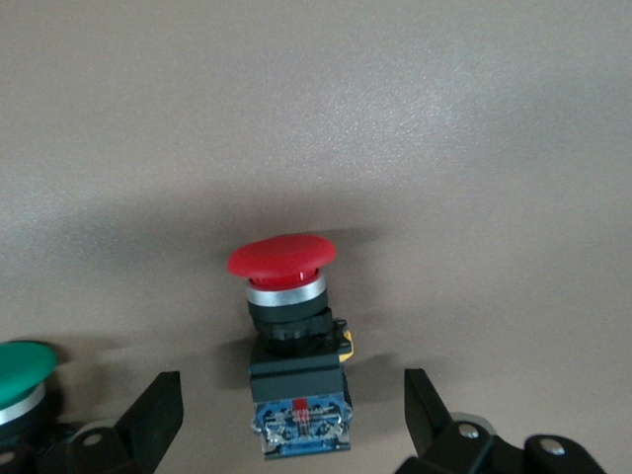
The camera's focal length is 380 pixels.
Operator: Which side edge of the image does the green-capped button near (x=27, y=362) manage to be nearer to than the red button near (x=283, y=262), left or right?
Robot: left
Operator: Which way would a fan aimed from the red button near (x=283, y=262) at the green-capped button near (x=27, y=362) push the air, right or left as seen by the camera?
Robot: left
